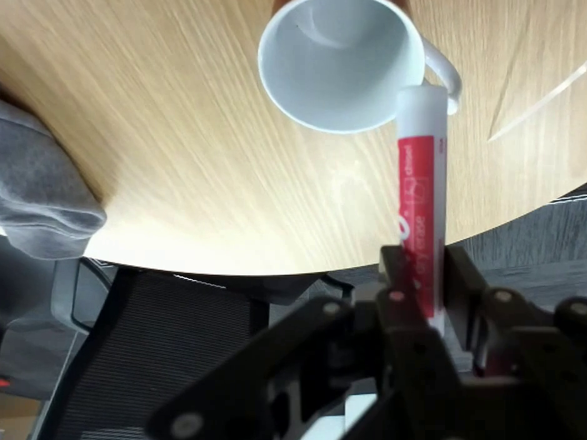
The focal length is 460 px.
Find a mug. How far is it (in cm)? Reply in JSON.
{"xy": [341, 65], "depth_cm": 32.0}
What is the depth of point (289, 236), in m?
0.523
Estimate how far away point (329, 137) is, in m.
0.404
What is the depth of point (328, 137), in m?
0.404
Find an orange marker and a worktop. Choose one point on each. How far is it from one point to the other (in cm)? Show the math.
Orange marker: at (422, 194), depth: about 15.2 cm
Worktop: at (216, 175), depth: about 44.0 cm
Gap in the image plane: about 15.0 cm
Depth gap = 44.0 - 15.2 = 28.8 cm
Total distance = sqrt(gap in the image plane^2 + depth gap^2) = sqrt(15.0^2 + 28.8^2) = 32.5 cm
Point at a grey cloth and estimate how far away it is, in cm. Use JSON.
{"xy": [22, 162], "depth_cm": 38.0}
